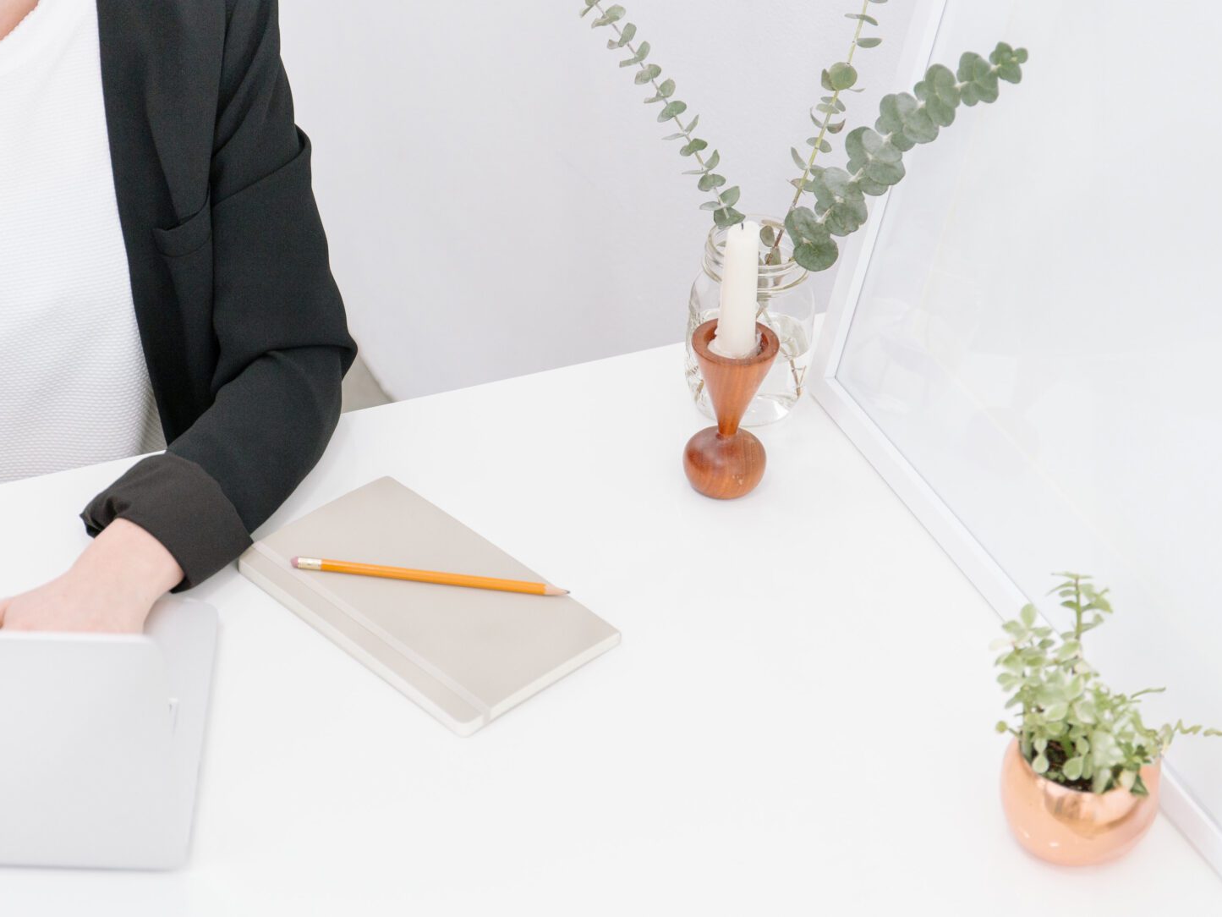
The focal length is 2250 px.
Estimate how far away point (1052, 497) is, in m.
1.29
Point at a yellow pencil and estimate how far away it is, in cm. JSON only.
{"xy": [430, 577], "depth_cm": 133.9}
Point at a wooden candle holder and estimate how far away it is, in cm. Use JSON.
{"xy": [731, 398], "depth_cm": 139.6}
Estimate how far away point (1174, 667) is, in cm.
121.0
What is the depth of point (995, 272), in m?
1.33
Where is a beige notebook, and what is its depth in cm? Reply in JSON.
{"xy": [425, 617], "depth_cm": 131.6}
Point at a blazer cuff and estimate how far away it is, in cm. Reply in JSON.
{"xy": [174, 514], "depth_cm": 133.5}
